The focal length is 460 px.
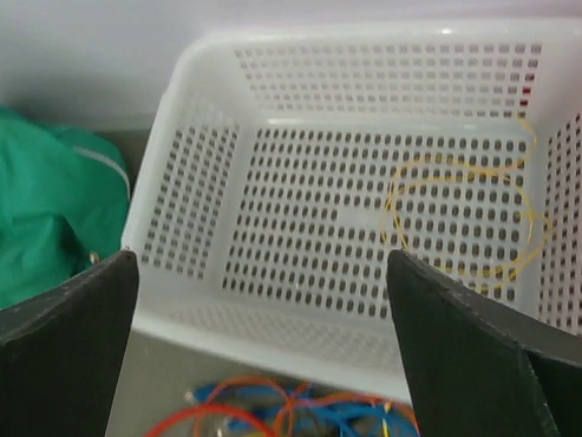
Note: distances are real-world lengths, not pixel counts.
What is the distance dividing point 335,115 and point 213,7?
15.4 cm

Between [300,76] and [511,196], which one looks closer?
[511,196]

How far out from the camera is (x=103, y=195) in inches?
17.55

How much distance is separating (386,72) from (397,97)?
0.100ft

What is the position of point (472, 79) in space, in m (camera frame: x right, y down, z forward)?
(0.148, -0.113, 0.375)

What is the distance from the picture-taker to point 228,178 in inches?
18.24

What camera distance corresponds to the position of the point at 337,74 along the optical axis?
409 mm

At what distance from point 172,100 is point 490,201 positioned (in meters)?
0.29

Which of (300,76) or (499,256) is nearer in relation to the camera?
(499,256)

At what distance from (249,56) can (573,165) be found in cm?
27.5

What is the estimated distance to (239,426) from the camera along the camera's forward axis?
0.40 meters

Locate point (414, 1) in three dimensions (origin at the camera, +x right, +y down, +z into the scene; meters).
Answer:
(0.093, -0.163, 0.342)

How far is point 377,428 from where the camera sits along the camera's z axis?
373 mm

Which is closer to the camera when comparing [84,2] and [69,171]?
[84,2]

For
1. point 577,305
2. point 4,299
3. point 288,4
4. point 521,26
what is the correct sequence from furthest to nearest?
point 4,299 → point 288,4 → point 521,26 → point 577,305

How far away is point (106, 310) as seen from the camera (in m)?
0.12

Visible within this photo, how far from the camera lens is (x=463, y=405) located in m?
0.10

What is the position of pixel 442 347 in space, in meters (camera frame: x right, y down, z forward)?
(0.034, 0.029, 0.106)

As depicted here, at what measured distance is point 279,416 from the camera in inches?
15.08

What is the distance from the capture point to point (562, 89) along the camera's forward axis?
1.133 feet

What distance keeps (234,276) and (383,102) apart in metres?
0.21

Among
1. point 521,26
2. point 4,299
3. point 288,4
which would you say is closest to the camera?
point 521,26
